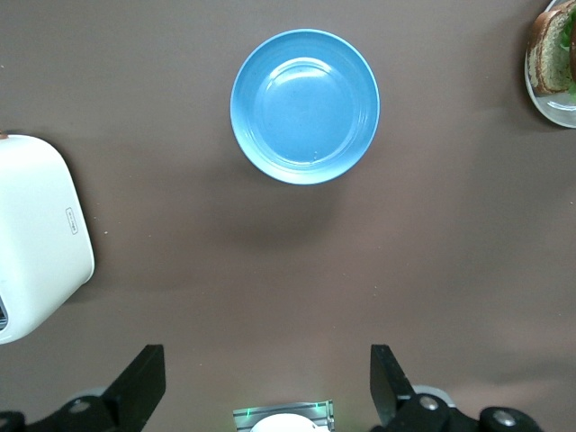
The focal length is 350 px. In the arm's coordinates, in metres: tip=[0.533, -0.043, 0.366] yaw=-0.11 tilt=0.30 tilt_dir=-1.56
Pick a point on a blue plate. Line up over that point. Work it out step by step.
Blue plate: at (304, 103)
Where the gripper would land: (273, 170)
Error right in the picture ~ 0.045 m
Error up in the picture ~ 0.090 m
Picture right, in the arm's axes = (cos(yaw), sin(yaw)) = (cos(-0.11), sin(-0.11)) = (0.994, -0.110)
Picture up, in the arm's axes = (-sin(yaw), cos(yaw)) = (0.110, 0.994)
Move = error right * picture right + error up * picture up = 0.045 * (0.994, -0.110) + 0.090 * (0.110, 0.994) = (0.055, 0.085) m
New position = tip + move = (0.533, -0.043) + (0.055, 0.085) = (0.588, 0.042) m
Distance to move = sqrt(0.055**2 + 0.085**2) = 0.101 m
Lined up to begin with (within 0.02 m)? 0.101 >= 0.02, so no
